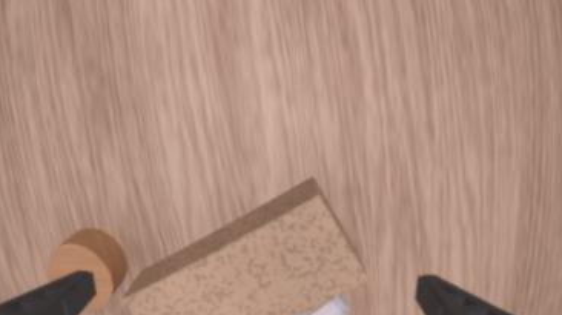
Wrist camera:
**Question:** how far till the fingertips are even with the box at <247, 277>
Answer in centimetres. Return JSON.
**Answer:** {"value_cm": 4.6}

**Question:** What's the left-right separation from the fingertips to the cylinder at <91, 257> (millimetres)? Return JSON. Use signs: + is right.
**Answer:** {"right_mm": -84}

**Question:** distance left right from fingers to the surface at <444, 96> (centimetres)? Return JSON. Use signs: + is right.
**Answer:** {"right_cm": 9.0}

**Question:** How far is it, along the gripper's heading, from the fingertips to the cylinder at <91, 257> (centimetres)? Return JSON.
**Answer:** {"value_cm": 5.6}

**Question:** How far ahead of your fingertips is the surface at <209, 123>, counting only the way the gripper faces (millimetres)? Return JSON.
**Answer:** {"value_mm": 77}

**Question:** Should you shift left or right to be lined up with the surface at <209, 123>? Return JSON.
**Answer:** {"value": "left"}

